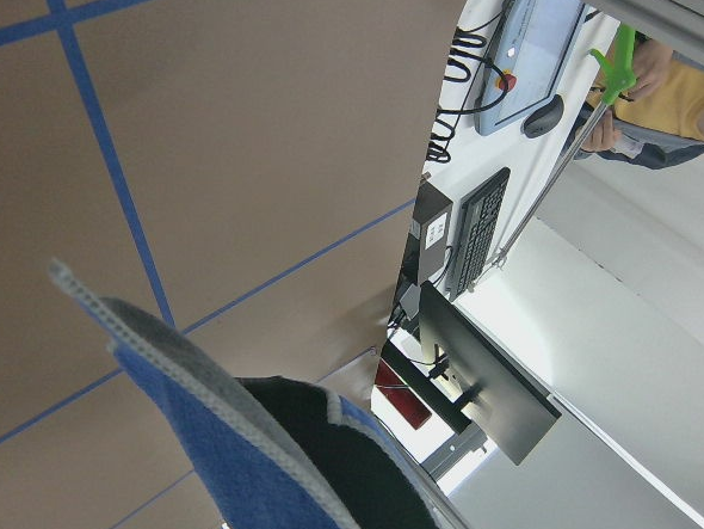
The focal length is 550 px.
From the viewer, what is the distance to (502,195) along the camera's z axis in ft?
4.322

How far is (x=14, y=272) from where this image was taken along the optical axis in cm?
44.5

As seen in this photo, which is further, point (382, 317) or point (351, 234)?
point (382, 317)

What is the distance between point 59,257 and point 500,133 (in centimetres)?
88.0

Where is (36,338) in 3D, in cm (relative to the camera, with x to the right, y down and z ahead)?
(-29.0, 6.8, 50.8)

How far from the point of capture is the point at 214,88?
18.02 inches

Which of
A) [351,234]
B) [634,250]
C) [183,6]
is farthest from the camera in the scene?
[634,250]

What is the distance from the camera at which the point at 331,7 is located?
1.587 feet

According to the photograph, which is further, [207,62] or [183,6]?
[207,62]

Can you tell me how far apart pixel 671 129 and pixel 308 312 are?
119.1 centimetres

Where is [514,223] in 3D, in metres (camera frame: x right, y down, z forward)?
(0.461, -0.115, 1.576)

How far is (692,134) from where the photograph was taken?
4.785 feet

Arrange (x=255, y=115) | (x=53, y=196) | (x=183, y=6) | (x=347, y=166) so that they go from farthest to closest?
(x=347, y=166) → (x=255, y=115) → (x=53, y=196) → (x=183, y=6)

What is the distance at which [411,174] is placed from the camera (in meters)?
0.778

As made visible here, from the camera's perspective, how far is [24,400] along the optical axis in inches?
21.74

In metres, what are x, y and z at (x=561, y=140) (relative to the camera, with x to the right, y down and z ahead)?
(0.514, -0.305, 1.366)

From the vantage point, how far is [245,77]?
0.471 meters

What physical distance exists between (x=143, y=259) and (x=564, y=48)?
2.816 ft

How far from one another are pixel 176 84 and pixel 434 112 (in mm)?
374

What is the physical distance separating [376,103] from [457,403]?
753 millimetres

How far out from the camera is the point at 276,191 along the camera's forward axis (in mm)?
601

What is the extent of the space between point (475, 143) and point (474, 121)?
0.075 m

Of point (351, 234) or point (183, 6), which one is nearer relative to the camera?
point (183, 6)
